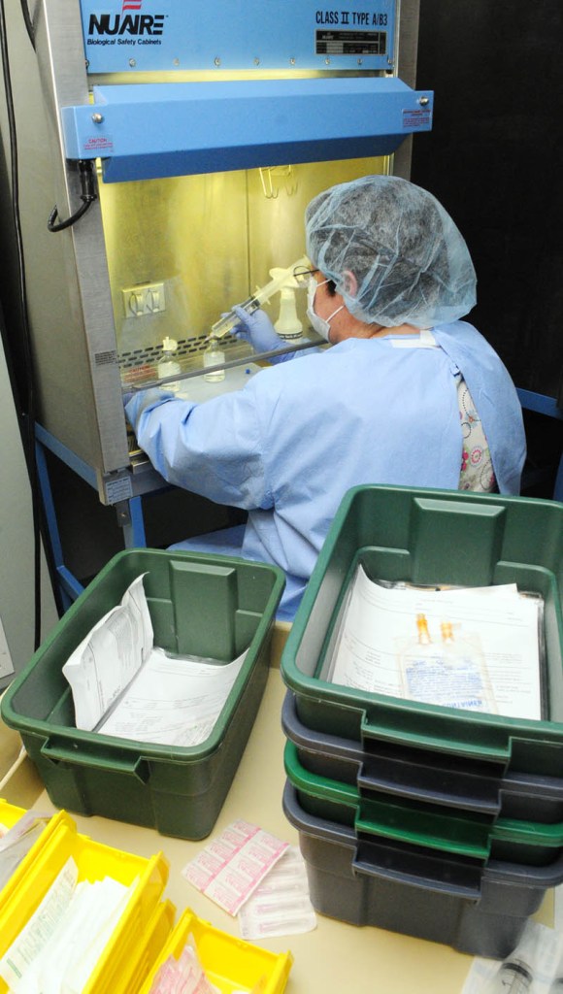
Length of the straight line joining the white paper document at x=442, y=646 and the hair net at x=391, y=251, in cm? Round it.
78cm or so.

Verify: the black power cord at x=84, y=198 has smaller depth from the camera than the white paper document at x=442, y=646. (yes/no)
No.

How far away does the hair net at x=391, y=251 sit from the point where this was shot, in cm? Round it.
Looks like 165cm.

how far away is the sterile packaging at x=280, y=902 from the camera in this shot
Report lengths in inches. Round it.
The depth is 44in.

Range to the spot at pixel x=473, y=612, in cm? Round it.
Its depth is about 120cm.

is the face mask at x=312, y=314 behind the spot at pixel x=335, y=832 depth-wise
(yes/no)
Yes.

